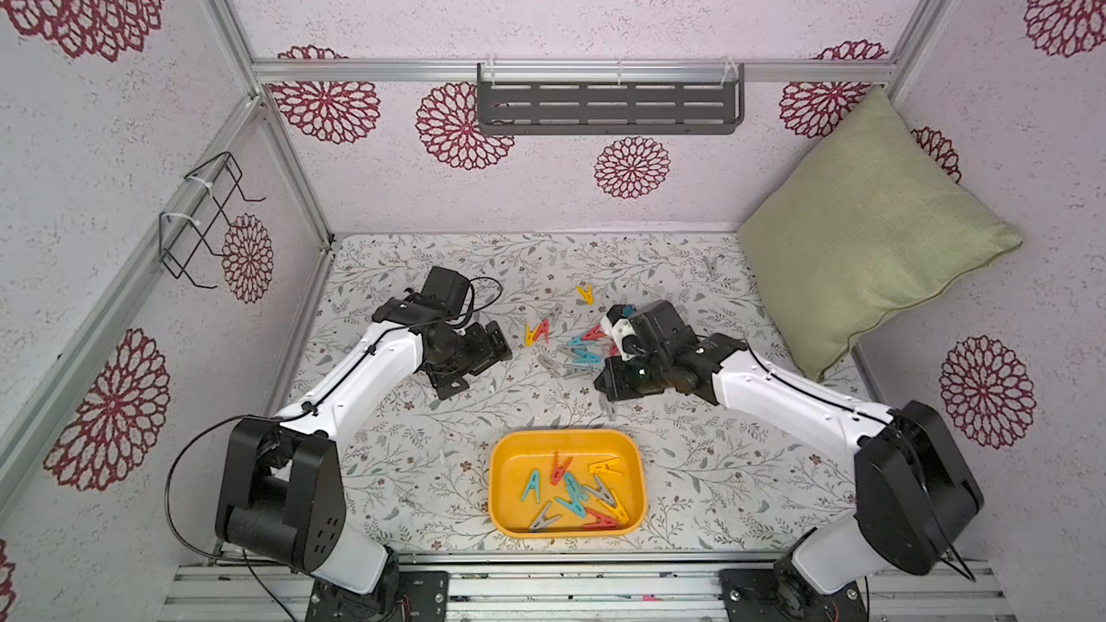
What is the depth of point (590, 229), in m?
1.265
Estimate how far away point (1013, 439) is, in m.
0.749
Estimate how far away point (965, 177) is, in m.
0.835
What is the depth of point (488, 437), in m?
0.921
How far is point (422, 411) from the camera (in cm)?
95.3
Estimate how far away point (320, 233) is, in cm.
124.1
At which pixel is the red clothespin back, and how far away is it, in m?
(561, 468), 0.873 m
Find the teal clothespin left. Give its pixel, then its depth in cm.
(534, 481), 85.3 cm
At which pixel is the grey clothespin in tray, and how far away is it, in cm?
(539, 523), 81.5 cm
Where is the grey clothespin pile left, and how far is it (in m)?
(556, 366), 1.002 m
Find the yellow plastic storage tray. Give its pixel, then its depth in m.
(543, 484), 0.865 m
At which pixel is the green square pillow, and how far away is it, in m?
(868, 224), 0.873 m
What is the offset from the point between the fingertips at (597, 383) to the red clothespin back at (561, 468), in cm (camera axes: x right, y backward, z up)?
-6.0, -0.6, -14.5
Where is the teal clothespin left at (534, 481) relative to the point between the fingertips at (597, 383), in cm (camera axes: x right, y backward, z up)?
-10.6, 1.5, -16.1
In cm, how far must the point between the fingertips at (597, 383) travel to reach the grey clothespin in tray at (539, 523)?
23.9
